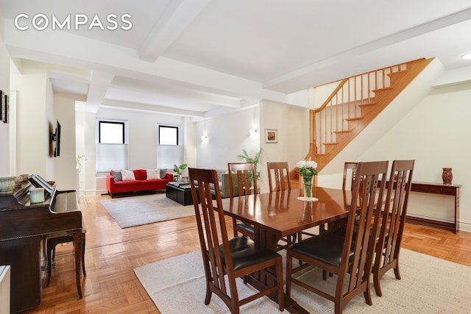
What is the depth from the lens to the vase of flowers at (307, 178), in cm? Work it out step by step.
Edge pixels: (306, 160), (308, 201)
Physical size across the view ≈ 39.5 cm
Apparent size = √((308 − 306)² + (201 − 160)²) = 41 px
Focal length ≈ 230 px
Depth = focal length × physical size / apparent size = 230 × 39.5 / 41 = 221.6 cm
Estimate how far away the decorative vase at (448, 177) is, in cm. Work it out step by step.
Edge pixels: (447, 167), (447, 184)
Physical size across the view ≈ 27.4 cm
Apparent size = 184 − 167 = 17 px
Depth = focal length × physical size / apparent size = 230 × 27.4 / 17 = 370.7 cm
